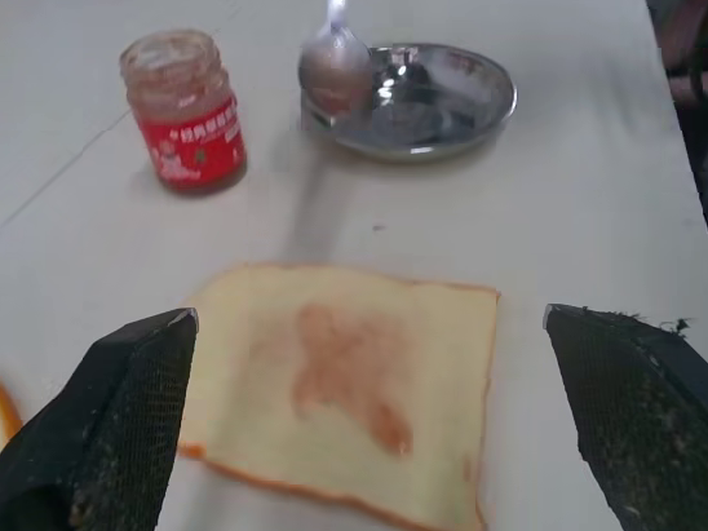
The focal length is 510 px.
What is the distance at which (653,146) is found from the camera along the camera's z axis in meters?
0.331

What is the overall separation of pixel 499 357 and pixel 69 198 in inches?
11.10

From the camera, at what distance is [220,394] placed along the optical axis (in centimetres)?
21.5

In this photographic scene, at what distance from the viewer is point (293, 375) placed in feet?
0.721

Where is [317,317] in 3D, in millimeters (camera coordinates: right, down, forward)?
(-18, 25, 241)

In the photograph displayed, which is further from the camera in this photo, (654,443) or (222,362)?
(222,362)

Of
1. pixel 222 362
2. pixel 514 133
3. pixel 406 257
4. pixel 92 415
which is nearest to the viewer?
pixel 92 415

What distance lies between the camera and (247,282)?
0.260 m

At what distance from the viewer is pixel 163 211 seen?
0.310 meters

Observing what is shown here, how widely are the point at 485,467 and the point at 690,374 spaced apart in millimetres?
141

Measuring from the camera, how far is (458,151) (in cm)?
32.1

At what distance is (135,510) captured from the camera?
6.7 cm

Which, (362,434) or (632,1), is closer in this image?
(362,434)

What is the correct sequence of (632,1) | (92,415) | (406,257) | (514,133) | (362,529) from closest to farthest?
(92,415)
(362,529)
(406,257)
(514,133)
(632,1)

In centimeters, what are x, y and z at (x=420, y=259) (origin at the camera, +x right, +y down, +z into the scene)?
(3.5, -0.3, 27.1)

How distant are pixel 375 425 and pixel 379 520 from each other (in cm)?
3.5

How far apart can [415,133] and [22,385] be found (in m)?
0.265

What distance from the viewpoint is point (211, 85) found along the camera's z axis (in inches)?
10.80

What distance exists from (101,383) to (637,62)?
457 millimetres

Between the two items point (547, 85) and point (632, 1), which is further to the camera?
point (632, 1)

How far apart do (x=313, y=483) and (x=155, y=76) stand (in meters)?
0.213

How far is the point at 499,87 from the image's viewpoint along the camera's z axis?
0.343 meters

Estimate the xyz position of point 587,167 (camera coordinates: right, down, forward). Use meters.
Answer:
(0.143, -0.060, 0.320)
